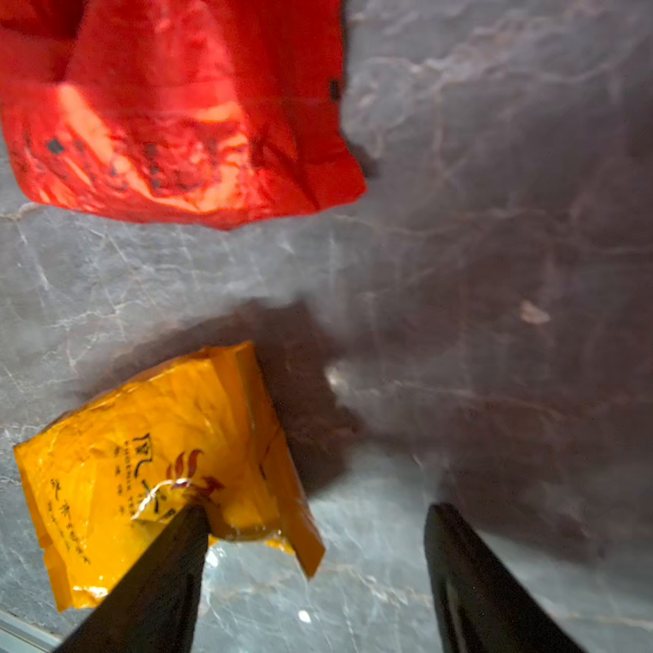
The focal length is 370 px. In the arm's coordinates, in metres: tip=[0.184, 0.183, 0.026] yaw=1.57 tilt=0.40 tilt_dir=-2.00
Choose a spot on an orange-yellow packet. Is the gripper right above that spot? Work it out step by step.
Orange-yellow packet: pixel (178, 441)
Spot straight below the gripper: (314, 532)
Gap right in the image ≈ -0.033 m
Gap up in the image ≈ 0.023 m
Image right, in the arm's axes = (cos(yaw), sin(yaw)) = (cos(1.57), sin(1.57)) = (0.001, 1.000)
Image up, in the arm's axes = (-sin(yaw), cos(yaw)) = (-1.000, 0.001)
Move = gap right × image right + gap up × image up = -0.033 × (0.001, 1.000) + 0.023 × (-1.000, 0.001) = (-0.023, -0.033) m
Goal = tip + move = (0.184, 0.183) + (-0.023, -0.033) = (0.161, 0.150) m
Distance to move = √((-0.023)² + (-0.033)²) = 0.040 m
Lined up (within 0.02 m)? 0.040 ≥ 0.02, so no
